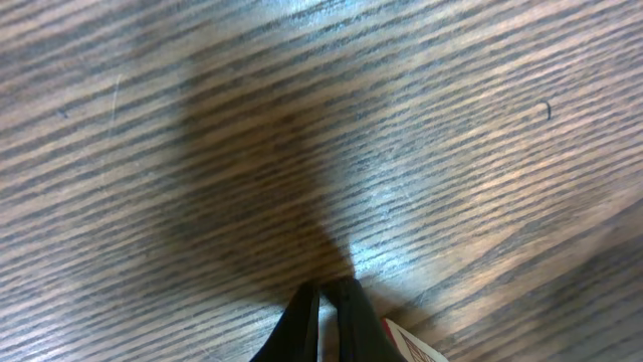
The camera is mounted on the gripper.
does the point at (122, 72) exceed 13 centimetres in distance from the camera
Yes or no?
no
